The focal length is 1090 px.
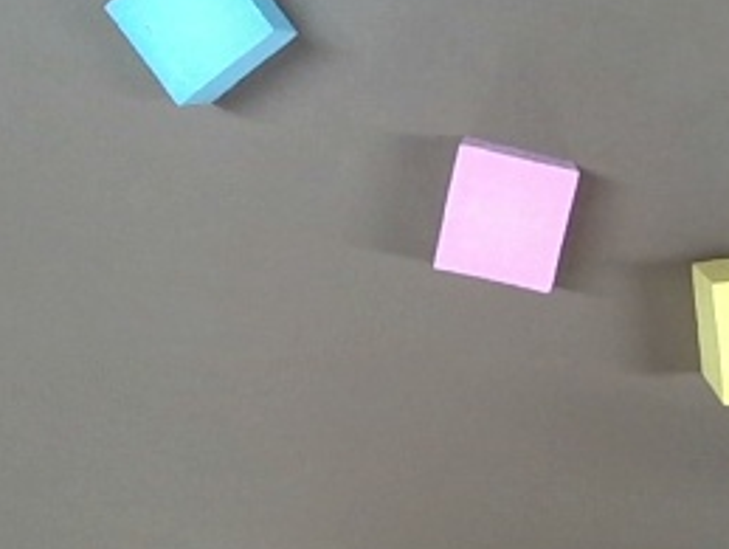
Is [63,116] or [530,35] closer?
[530,35]

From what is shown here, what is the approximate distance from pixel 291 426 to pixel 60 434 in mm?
136

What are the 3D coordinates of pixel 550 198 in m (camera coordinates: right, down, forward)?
(0.091, -0.037, 0.525)

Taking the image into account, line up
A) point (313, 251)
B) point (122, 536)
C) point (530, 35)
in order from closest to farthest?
point (530, 35) → point (313, 251) → point (122, 536)

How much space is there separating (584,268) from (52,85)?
1.006 ft

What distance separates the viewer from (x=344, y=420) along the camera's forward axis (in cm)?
62.3

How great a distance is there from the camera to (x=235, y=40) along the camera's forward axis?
1.741 feet

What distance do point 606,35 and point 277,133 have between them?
0.183 metres

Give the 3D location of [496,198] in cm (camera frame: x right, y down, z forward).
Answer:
(6.5, -3.7, 52.8)

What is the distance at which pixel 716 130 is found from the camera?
1.852ft

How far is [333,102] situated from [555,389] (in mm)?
199

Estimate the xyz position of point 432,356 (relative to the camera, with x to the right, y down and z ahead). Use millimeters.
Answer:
(39, 46, 609)

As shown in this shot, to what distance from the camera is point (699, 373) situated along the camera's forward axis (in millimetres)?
589

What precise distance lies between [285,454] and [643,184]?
252 millimetres

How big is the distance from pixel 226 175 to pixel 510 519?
0.824 feet

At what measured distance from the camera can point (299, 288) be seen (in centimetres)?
61.2

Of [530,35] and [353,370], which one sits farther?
[353,370]

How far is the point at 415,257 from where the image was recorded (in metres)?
0.600

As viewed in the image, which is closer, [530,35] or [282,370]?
[530,35]

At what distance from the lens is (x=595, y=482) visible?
23.99 inches

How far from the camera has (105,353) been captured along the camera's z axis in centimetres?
63.5

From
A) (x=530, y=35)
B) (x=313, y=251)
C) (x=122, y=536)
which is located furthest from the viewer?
(x=122, y=536)

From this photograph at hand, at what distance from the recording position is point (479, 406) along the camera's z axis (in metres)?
0.610
